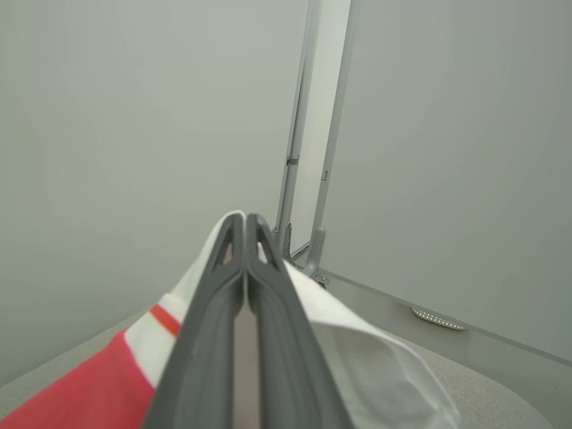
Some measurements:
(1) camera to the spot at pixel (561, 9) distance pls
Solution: About 55cm.
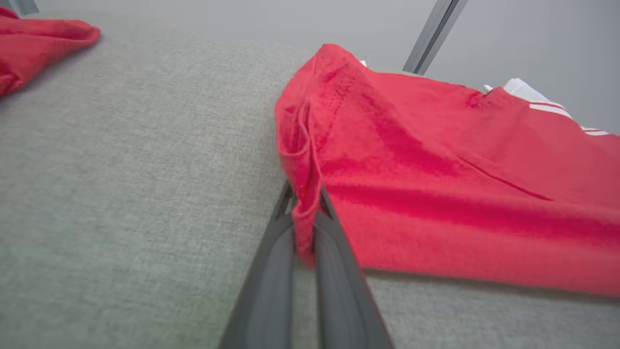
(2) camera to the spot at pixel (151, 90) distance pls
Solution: About 17cm.
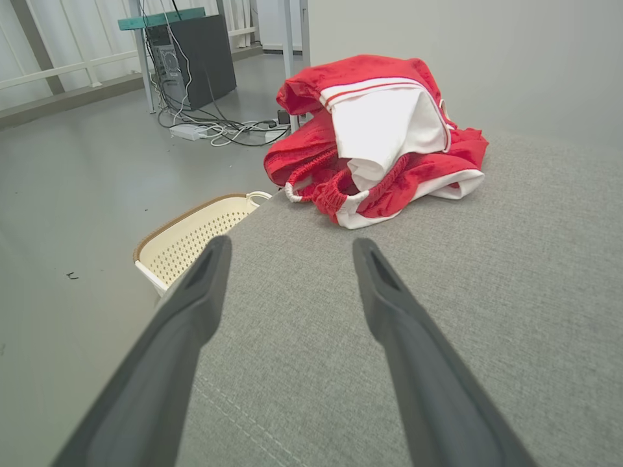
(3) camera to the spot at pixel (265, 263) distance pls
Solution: About 26cm.
